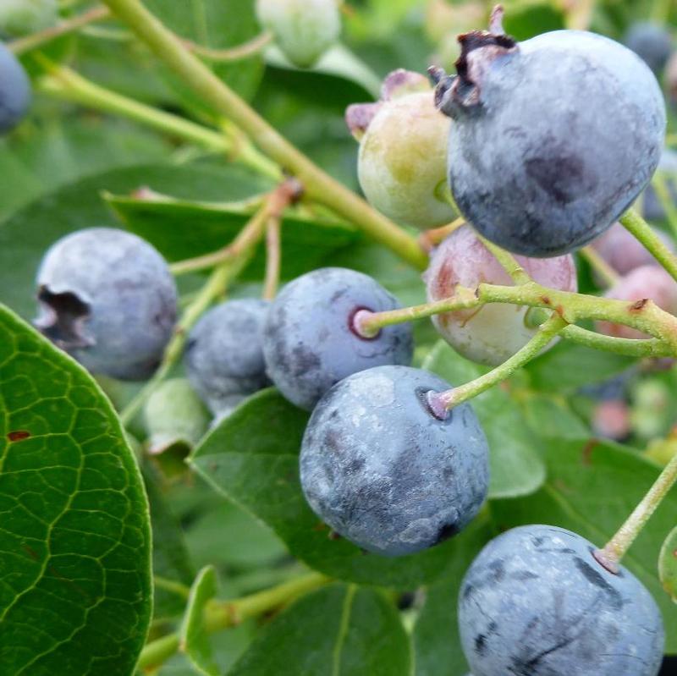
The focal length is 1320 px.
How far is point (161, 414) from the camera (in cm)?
12.5
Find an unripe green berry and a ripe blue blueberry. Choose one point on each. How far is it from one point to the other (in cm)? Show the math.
Unripe green berry: pixel (404, 154), depth ~ 10.3 cm
Ripe blue blueberry: pixel (549, 135), depth ~ 8.4 cm
Gap across the image ~ 0.8 cm
Depth gap = 10.3 - 8.4 = 1.9 cm
Straight-line distance = sqrt(gap across the image**2 + depth gap**2) = sqrt(0.8**2 + 1.9**2) = 2.1 cm
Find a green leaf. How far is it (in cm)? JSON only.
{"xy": [281, 501], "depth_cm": 11.3}
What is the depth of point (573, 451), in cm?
12.9
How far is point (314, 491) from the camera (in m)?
0.096
